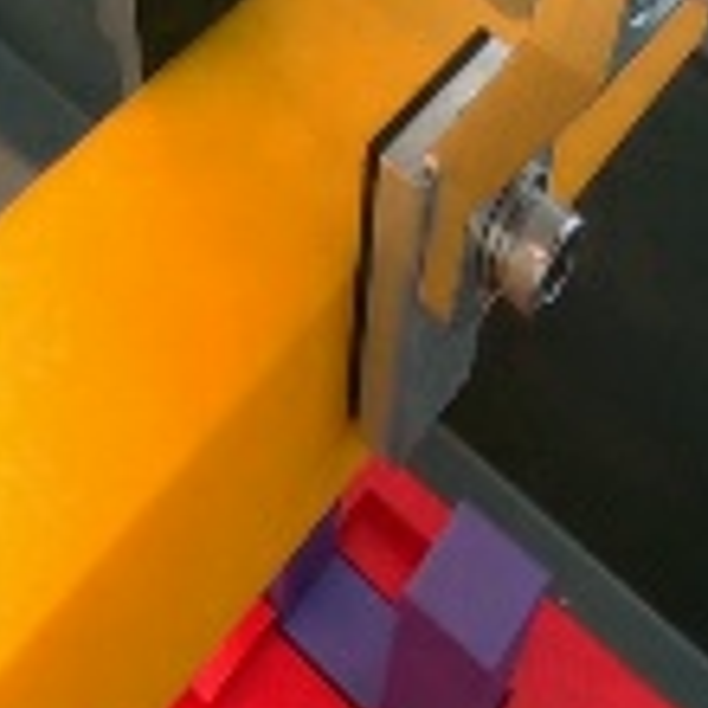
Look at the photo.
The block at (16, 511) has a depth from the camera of 3.9 inches.
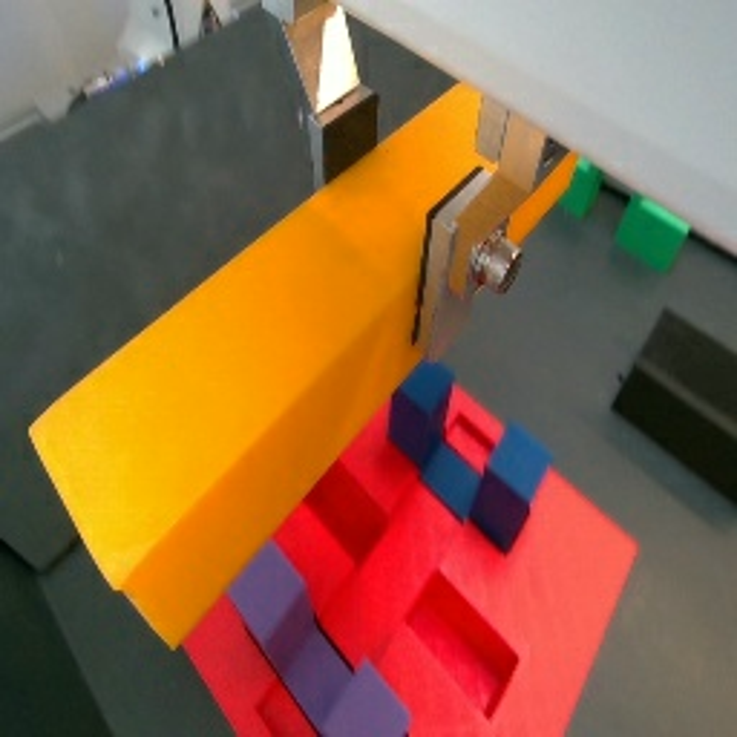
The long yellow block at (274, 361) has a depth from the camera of 4.5 inches.
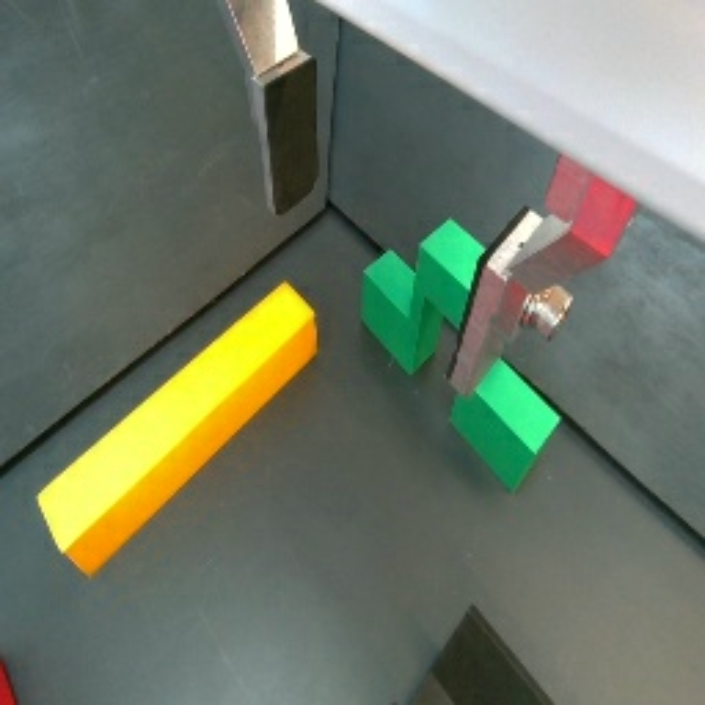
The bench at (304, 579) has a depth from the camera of 10.9 inches.
